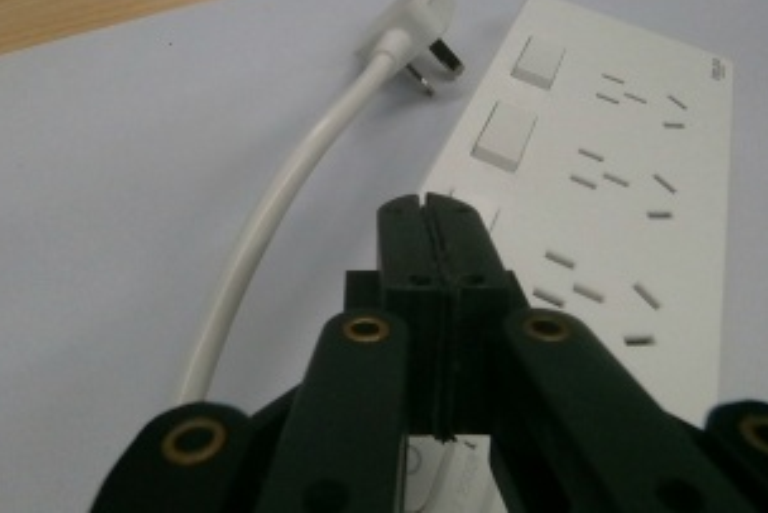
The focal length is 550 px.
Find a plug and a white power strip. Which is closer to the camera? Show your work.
Plug: at (408, 26), depth ≈ 18.9 cm
White power strip: at (584, 157), depth ≈ 16.9 cm
Compare the depths: 16.9 < 18.9
Closer: white power strip
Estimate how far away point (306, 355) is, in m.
0.15
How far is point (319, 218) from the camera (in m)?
0.17
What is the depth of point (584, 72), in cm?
19.7
